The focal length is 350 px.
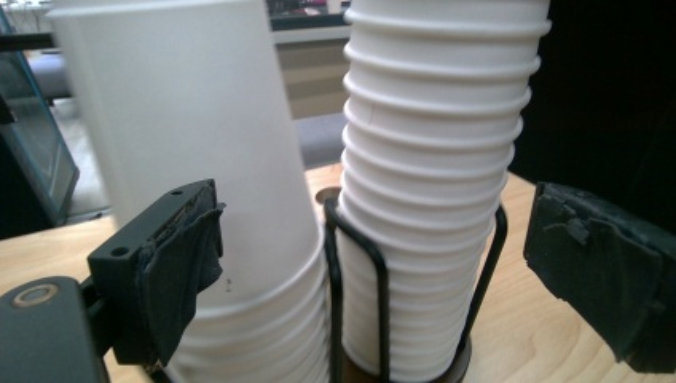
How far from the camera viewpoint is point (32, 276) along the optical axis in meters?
0.343

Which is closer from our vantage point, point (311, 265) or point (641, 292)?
point (641, 292)

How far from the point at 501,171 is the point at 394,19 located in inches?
3.29

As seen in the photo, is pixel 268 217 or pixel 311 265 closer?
pixel 268 217

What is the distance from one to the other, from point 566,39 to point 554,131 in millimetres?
281

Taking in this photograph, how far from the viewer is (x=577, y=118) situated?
1.042 metres

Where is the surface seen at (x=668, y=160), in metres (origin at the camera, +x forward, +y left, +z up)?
(0.863, -0.837, 0.076)

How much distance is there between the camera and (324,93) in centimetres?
168.1

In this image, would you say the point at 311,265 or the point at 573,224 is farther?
the point at 311,265

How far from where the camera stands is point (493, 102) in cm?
13.5

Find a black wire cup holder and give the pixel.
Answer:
(383,307)

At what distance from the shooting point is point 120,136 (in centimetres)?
10.0

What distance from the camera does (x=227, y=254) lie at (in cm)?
11.9

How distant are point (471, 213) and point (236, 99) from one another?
0.116m

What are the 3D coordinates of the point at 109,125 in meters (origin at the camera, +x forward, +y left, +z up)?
(0.100, 0.066, 0.019)

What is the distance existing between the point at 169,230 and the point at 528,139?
4.540 feet

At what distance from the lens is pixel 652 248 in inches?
2.47

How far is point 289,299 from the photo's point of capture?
139 mm
